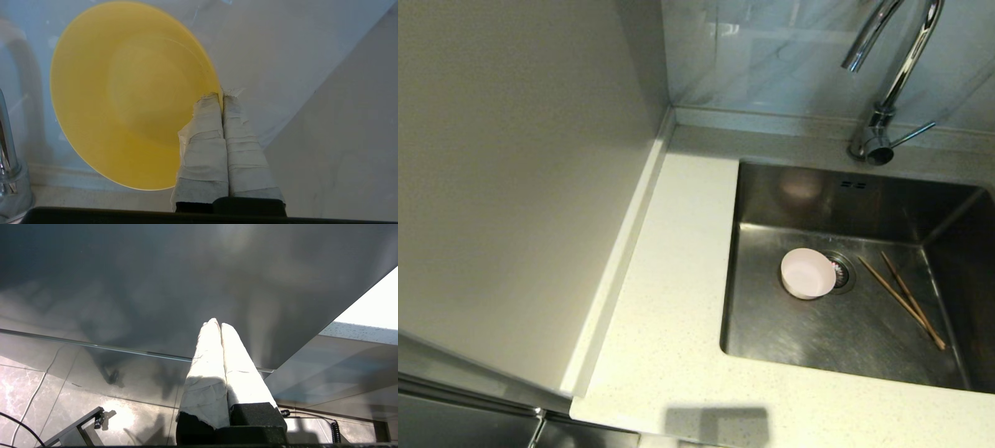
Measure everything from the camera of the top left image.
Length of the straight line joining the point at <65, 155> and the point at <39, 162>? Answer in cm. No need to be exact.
about 5 centimetres

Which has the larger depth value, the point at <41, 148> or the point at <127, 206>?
the point at <127, 206>

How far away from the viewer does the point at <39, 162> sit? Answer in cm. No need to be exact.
about 36 centimetres

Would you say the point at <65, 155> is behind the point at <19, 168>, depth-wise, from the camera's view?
yes

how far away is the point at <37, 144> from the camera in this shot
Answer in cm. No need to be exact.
about 35 centimetres

